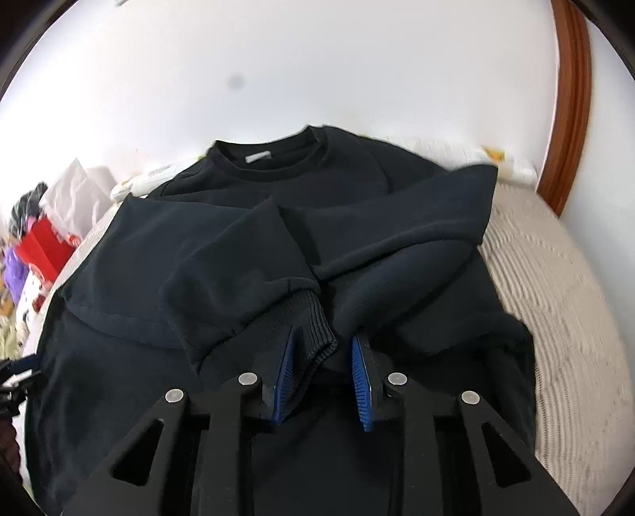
Query: What's the depth of the surface at <501, 213> in this frame (metres)?
Result: approximately 0.257 meters
Query: the surface at <399, 386> further than 0.2 meters from cam
Write 1 for yes and 0 for no.
Result: 0
Query: Any idea how far the surface at <399, 386> is from the surface at <309, 99> (metres)?
Result: approximately 0.398 meters
Query: What's the distance from my viewpoint to the surface at <162, 341> (metres)?
Result: approximately 0.161 meters
Query: How much depth separates the surface at <343, 239> from the surface at <134, 251> (metres)?
Result: approximately 0.041 meters
